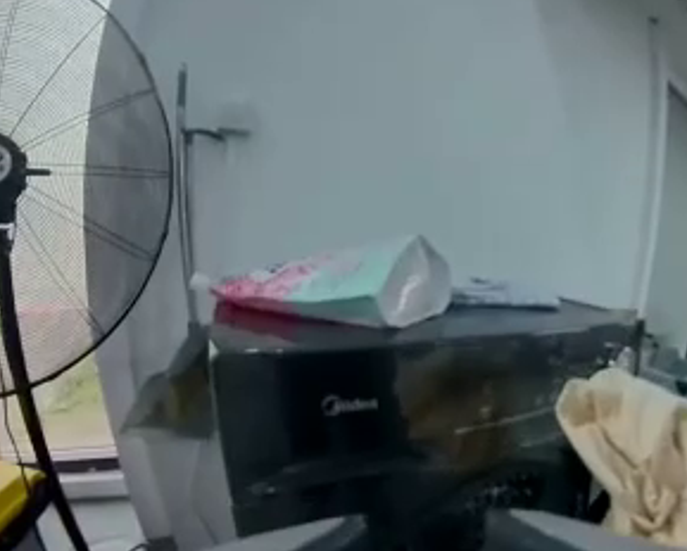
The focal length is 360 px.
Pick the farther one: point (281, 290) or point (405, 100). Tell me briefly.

Point (405, 100) is further away.

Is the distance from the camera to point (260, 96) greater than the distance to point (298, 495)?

Yes.

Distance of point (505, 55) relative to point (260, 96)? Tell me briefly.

That's roughly 87.2 centimetres.

